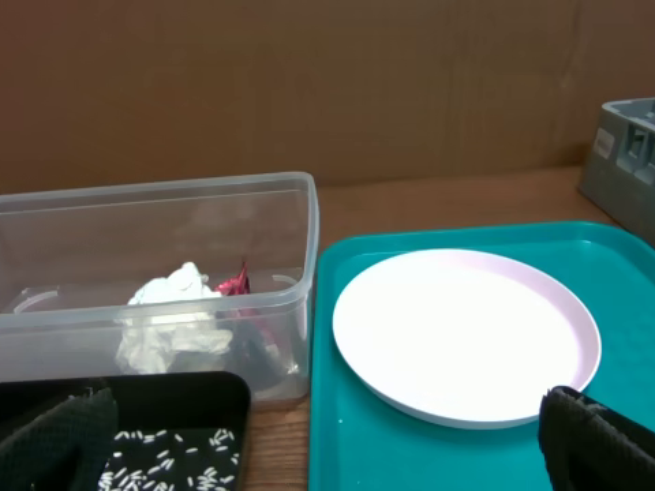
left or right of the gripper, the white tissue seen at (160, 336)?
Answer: left
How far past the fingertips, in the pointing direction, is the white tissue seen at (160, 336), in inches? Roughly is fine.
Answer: 5
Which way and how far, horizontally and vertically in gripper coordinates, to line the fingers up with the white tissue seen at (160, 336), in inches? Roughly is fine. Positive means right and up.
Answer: (-4, -3)
